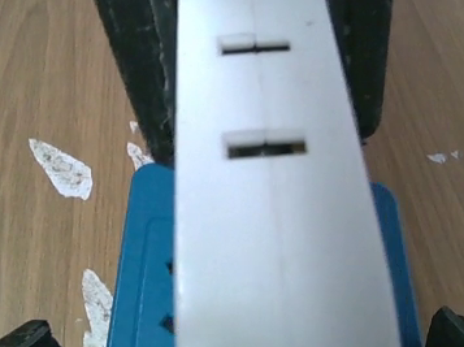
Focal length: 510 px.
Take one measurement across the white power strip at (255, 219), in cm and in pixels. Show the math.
Actual size: about 1.7 cm
Opposite edges: (176, 222), (374, 215)
Apparent size = sqrt((374 - 176)^2 + (222 - 215)^2) = 198 px
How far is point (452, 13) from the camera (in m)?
0.30
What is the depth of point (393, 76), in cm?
26.4
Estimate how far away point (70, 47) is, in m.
0.24
